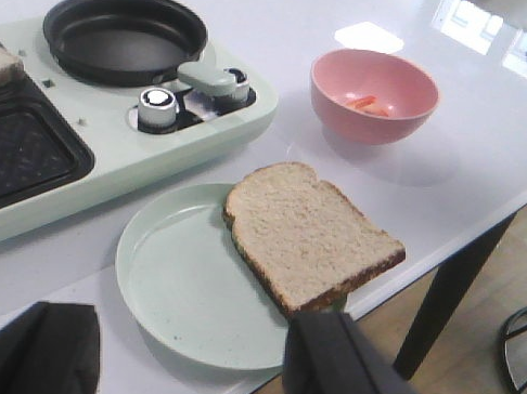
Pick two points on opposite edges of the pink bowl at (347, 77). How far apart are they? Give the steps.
Physical size ≈ 13.0 cm
Edges: (310, 84), (433, 111)
Size in pixels = √((433 − 310)² + (111 − 84)²) = 126 px
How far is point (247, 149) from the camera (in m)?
0.56
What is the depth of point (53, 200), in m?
0.41
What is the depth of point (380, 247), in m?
0.43
